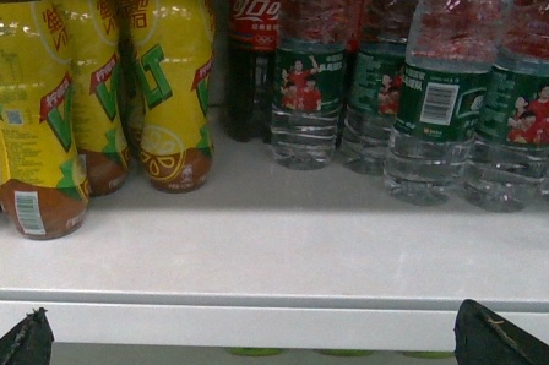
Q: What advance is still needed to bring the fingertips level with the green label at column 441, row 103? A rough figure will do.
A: 29 centimetres
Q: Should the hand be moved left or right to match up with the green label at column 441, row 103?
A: Right
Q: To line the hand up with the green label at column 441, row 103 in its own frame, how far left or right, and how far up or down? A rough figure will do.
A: 17 centimetres right, 4 centimetres down
